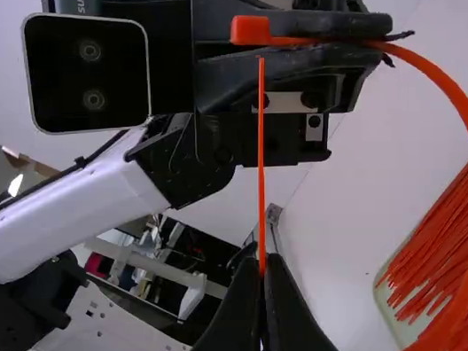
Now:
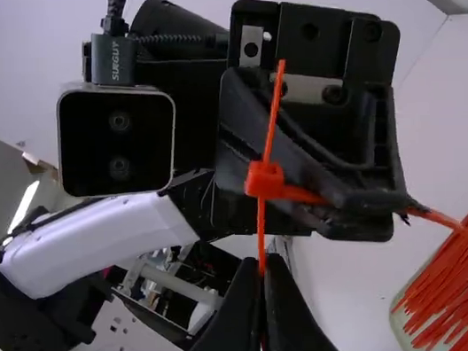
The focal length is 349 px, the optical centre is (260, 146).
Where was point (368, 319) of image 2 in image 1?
[353, 295]
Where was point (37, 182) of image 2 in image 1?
[21, 175]
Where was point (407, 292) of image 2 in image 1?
[390, 267]
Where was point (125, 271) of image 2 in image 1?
[111, 260]
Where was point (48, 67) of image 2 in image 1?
[14, 52]
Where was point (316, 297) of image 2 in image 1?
[302, 276]
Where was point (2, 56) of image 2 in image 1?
out of view
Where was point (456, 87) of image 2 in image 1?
[436, 58]
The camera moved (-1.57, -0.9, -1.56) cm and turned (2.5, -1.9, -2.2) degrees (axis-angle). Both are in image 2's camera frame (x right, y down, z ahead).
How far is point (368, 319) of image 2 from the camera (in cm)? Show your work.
Match in image 1: (353, 295)
Lens distortion: small
With the camera's turn undone = (353, 295) rotated by (-2.5, 1.9, 2.2) degrees = (361, 319)
Disparity in x = 361 - 368 = -7 px, too small to triangulate
Depth: about 52.5 cm
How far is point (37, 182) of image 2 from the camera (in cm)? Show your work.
Match in image 1: (21, 175)
Lens distortion: small
With the camera's turn undone = (21, 175) rotated by (-2.5, 1.9, 2.2) degrees = (36, 181)
Disparity in x = 36 - 37 = -1 px, too small to triangulate
Depth: about 291.1 cm
